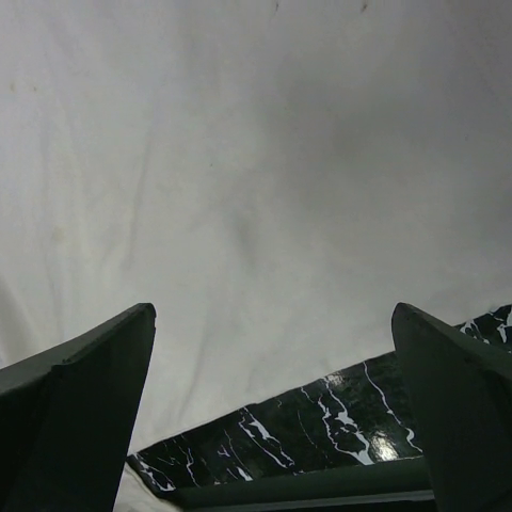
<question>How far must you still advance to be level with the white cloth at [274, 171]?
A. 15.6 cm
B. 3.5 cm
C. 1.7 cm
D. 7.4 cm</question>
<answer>D. 7.4 cm</answer>
